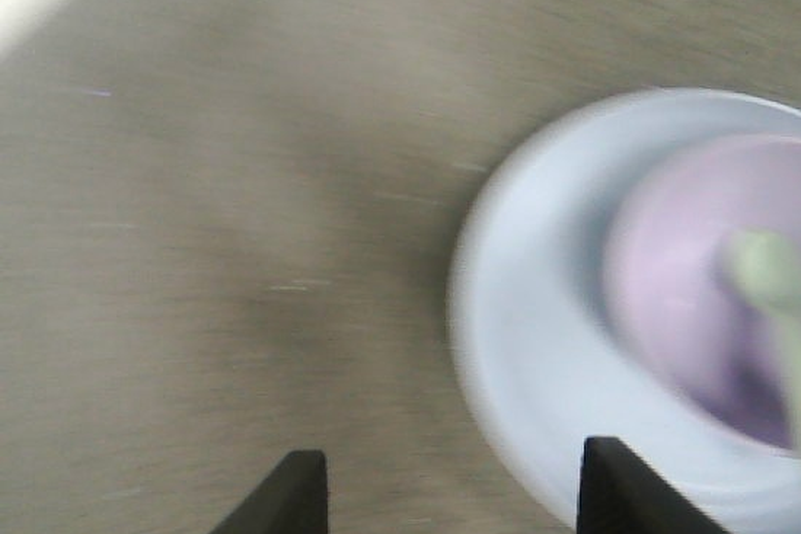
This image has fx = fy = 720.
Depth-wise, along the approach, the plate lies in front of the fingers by 19.4 cm.
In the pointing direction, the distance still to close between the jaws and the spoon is 21.4 cm.
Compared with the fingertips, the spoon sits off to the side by 15.0 cm right.
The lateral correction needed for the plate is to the right.
